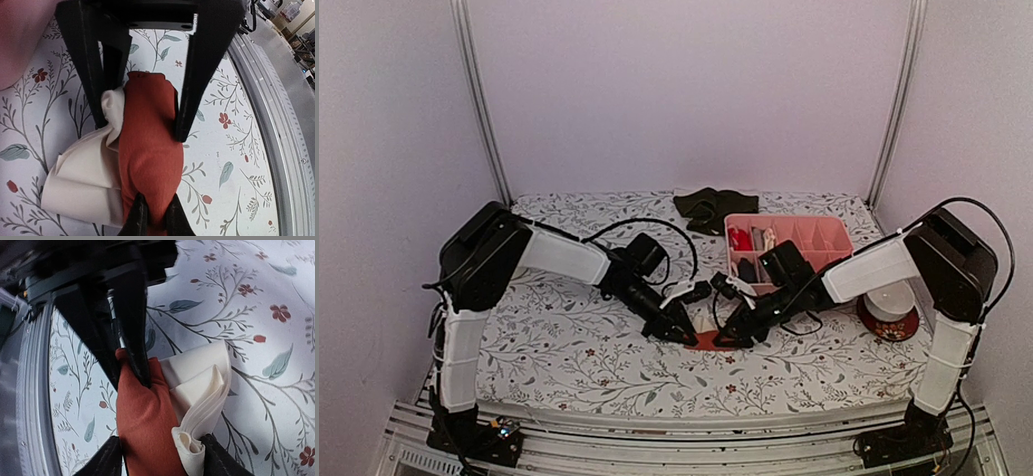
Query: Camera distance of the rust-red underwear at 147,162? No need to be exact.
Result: ~8 centimeters
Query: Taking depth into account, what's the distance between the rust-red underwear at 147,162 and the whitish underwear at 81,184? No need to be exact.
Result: ~5 centimeters
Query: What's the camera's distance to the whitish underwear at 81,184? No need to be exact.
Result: ~9 centimeters
